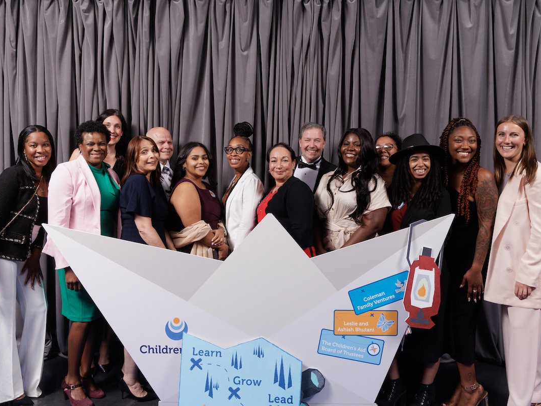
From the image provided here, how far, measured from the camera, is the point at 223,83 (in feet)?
10.00

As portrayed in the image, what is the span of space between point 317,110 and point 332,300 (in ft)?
5.34

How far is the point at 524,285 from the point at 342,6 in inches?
85.4

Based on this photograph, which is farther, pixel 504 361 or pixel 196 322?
pixel 504 361

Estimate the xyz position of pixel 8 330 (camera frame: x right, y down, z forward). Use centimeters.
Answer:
(-147, 71, 232)

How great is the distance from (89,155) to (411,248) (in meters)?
1.77

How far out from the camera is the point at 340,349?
1889mm

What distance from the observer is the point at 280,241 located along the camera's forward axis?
5.99ft

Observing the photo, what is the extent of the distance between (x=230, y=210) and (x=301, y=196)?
1.67ft

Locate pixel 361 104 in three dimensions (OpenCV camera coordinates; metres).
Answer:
(0.67, -0.72, 3.05)

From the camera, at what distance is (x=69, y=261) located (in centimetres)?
188

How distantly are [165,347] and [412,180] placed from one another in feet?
5.09

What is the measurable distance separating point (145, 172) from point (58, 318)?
1499mm

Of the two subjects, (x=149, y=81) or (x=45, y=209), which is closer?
(x=45, y=209)

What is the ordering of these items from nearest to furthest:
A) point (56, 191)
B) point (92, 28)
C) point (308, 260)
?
1. point (308, 260)
2. point (56, 191)
3. point (92, 28)

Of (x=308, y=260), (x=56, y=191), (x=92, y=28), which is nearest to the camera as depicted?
(x=308, y=260)

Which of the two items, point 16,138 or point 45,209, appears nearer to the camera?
point 45,209

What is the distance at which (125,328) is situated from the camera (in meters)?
1.92

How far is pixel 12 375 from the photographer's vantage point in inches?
91.9

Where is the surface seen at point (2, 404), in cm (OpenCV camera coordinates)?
(-154, 116, 237)

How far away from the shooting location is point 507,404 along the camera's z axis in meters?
2.23

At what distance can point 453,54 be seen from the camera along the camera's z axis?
9.78 feet

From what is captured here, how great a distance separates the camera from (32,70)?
10.1 feet
